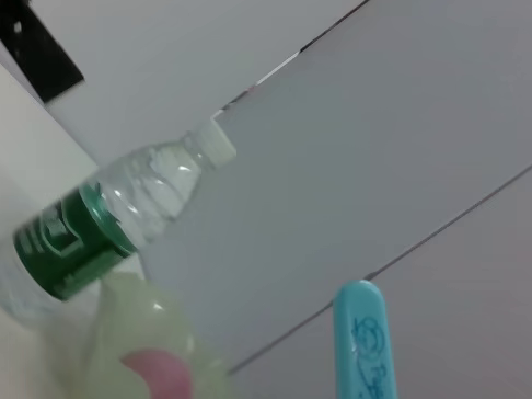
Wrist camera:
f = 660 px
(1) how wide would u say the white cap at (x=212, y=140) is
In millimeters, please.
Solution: 18 millimetres.
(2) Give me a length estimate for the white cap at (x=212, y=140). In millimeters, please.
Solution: 29 millimetres.
